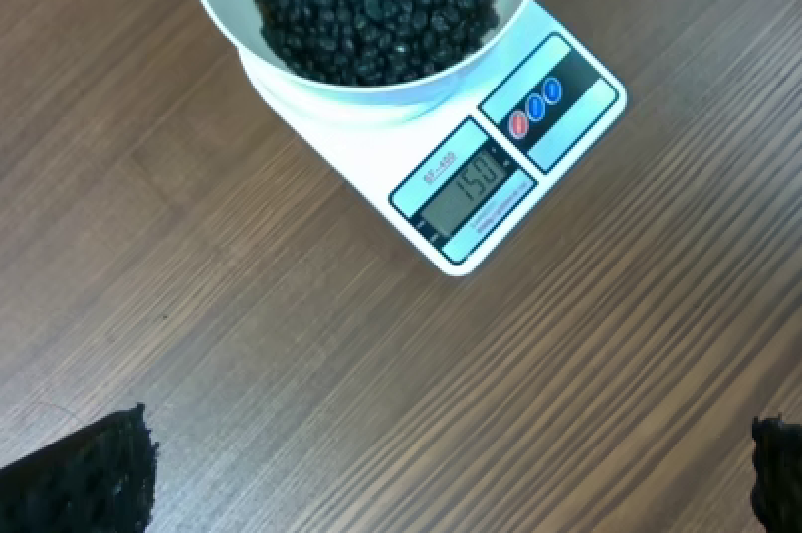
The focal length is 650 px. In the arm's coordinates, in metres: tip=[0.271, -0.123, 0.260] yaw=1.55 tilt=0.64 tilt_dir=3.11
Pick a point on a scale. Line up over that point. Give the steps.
Scale: pixel (454, 164)
Going straight down, the gripper lands at: (462, 369)
Offset right in the picture: about -0.004 m
Offset up in the picture: about 0.113 m
Picture right, in the arm's axes = (cos(yaw), sin(yaw)) = (cos(1.55), sin(1.55)) = (0.021, 1.000)
Picture up, in the arm's axes = (-sin(yaw), cos(yaw)) = (-1.000, 0.021)
Move = offset right * picture right + offset up * picture up = -0.004 * (0.021, 1.000) + 0.113 * (-1.000, 0.021) = (-0.113, -0.002) m
Target = tip + move = (0.271, -0.123) + (-0.113, -0.002) = (0.158, -0.125) m
Distance to move = sqrt((-0.113)^2 + (-0.002)^2) = 0.113 m
Already lined up (within 0.02 m)? 0.113 >= 0.02, so no
